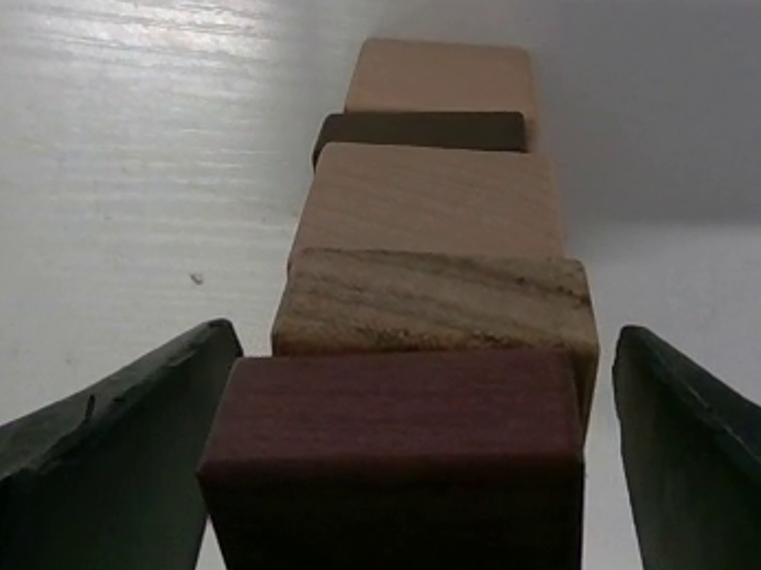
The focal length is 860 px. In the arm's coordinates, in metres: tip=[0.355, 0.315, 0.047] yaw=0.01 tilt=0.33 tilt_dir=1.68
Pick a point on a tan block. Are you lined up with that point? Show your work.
Tan block: at (380, 198)
Where the gripper would land: (435, 246)
Offset right in the picture ≈ -0.002 m
Offset up in the picture ≈ 0.045 m
Picture right, in the arm's axes = (cos(yaw), sin(yaw)) = (cos(0.01), sin(0.01)) = (1.000, 0.010)
Picture up, in the arm's axes = (-sin(yaw), cos(yaw)) = (-0.010, 1.000)
Move = offset right × picture right + offset up × picture up = -0.002 × (1.000, 0.010) + 0.045 × (-0.010, 1.000) = (-0.002, 0.045) m
New position = tip + move = (0.355, 0.315) + (-0.002, 0.045) = (0.353, 0.360) m
Distance to move = √((-0.002)² + 0.045²) = 0.045 m
Lined up (within 0.02 m)? 0.045 ≥ 0.02, so no
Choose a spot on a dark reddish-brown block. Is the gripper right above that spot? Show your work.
Dark reddish-brown block: at (395, 494)
Where the gripper would land: (435, 246)
Offset right in the picture ≈ 0.004 m
Offset up in the picture ≈ 0.041 m, ignoring height (the point only appears below the landing spot because of the viewpoint)
Picture right, in the arm's axes = (cos(yaw), sin(yaw)) = (cos(0.01), sin(0.01)) = (1.000, 0.010)
Picture up, in the arm's axes = (-sin(yaw), cos(yaw)) = (-0.010, 1.000)
Move = offset right × picture right + offset up × picture up = 0.004 × (1.000, 0.010) + 0.041 × (-0.010, 1.000) = (0.004, 0.041) m
New position = tip + move = (0.355, 0.315) + (0.004, 0.041) = (0.359, 0.356) m
Distance to move = √(0.004² + 0.041²) = 0.041 m
Lined up (within 0.02 m)? 0.041 ≥ 0.02, so no
